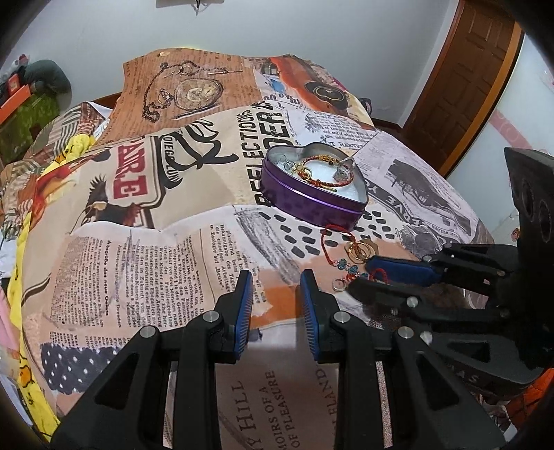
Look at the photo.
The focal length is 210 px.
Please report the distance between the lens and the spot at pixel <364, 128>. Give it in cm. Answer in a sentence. The camera sees the spot at pixel <364, 128> at a depth of 35.0 cm.
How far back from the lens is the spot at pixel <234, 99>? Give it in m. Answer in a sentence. Looking through the camera, the spot at pixel <234, 99> is about 0.444 m away.
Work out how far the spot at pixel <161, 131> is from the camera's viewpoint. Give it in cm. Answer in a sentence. The distance from the camera to the spot at pixel <161, 131> is 37.2 cm.
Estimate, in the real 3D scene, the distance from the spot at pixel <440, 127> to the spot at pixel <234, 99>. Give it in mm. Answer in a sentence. As the crow flies, the spot at pixel <440, 127> to the spot at pixel <234, 99> is 1969 mm.
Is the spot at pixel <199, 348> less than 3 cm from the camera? No
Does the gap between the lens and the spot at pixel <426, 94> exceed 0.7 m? Yes
